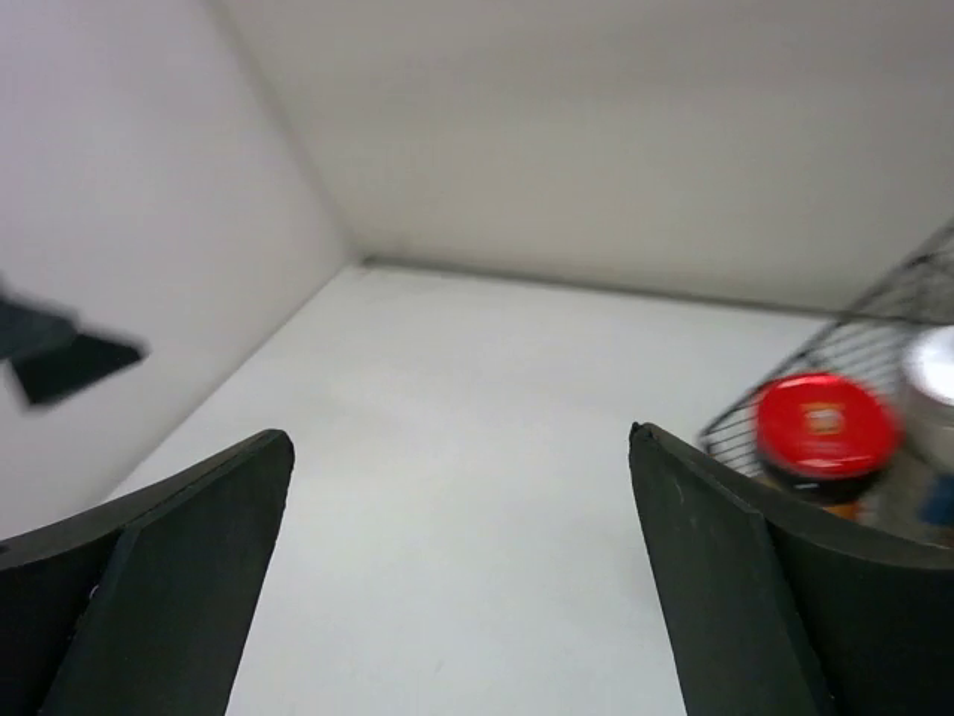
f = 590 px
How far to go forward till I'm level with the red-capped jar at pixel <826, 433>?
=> Roughly 78 mm
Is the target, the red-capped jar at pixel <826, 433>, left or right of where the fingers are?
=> Right
